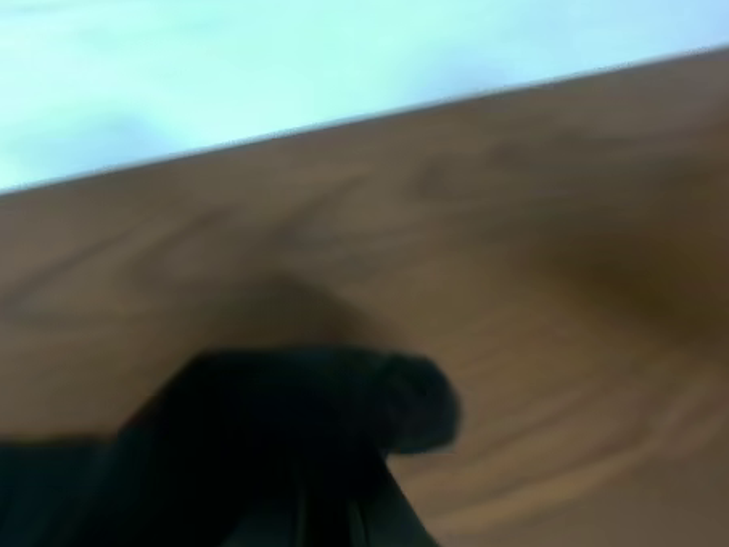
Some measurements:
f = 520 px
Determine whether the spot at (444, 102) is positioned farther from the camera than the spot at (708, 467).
yes
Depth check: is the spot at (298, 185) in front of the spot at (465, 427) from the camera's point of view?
no
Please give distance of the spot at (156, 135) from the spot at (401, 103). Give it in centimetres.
roughly 22.5 cm
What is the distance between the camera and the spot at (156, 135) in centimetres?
roughly 40.7 cm
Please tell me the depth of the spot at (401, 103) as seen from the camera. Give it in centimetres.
roughly 49.5 cm
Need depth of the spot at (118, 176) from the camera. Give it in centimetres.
roughly 41.0 cm
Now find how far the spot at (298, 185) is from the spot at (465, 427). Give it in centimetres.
roughly 23.0 cm
